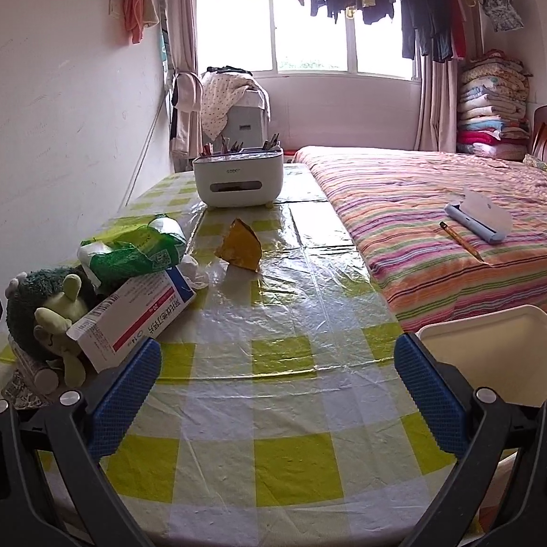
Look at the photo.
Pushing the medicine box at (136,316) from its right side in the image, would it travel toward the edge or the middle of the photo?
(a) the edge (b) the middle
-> a
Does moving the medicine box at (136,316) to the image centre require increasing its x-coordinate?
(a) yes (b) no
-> a
